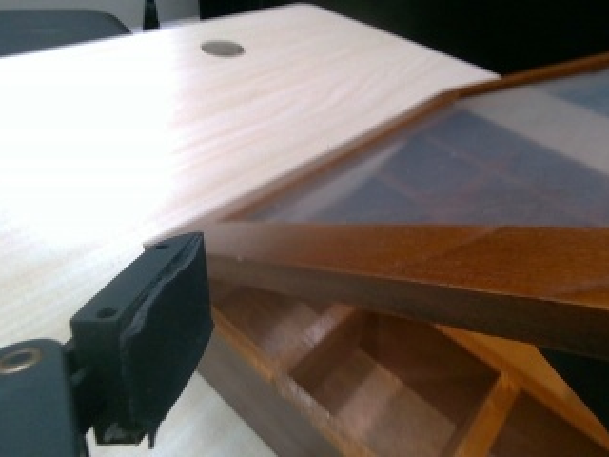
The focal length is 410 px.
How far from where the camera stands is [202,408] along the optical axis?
0.182 metres

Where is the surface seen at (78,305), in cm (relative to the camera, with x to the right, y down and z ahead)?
(-11.4, 3.9, 21.4)

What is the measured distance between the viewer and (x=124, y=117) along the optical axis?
1.146 ft

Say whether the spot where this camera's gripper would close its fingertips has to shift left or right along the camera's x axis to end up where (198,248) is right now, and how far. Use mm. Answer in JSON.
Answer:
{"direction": "left", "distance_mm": 37}

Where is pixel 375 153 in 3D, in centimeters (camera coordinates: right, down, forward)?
(4.5, -4.7, 25.6)

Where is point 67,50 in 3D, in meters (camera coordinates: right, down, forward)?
(-0.242, -0.182, 0.432)

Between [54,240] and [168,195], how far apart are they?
72 millimetres

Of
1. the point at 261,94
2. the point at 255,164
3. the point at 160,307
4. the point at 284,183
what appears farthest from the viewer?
the point at 261,94

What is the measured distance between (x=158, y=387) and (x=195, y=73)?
0.407m

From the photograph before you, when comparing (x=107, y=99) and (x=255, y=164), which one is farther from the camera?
(x=107, y=99)

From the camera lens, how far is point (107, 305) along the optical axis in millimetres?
68

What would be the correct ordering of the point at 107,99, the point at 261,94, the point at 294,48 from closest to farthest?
the point at 107,99 < the point at 261,94 < the point at 294,48

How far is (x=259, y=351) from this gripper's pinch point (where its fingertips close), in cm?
5.9

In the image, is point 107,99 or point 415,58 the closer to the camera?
point 107,99

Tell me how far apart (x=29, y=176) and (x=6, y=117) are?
8.5 centimetres

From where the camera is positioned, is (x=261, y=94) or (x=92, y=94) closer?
(x=92, y=94)

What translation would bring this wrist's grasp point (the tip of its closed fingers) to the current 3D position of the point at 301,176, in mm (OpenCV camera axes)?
(-16, -36, 113)

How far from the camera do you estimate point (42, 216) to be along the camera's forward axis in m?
0.257

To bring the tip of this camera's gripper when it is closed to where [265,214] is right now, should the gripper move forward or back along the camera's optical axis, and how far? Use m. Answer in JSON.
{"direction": "forward", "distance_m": 0.094}

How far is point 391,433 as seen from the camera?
0.588 ft

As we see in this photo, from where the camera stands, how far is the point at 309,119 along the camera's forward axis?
1.252 ft

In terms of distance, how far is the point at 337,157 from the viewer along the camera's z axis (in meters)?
0.242

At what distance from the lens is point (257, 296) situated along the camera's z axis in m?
0.226

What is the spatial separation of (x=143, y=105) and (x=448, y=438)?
342mm

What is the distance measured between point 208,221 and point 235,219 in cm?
1.4

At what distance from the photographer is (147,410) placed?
0.069 metres

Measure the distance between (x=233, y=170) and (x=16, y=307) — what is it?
159mm
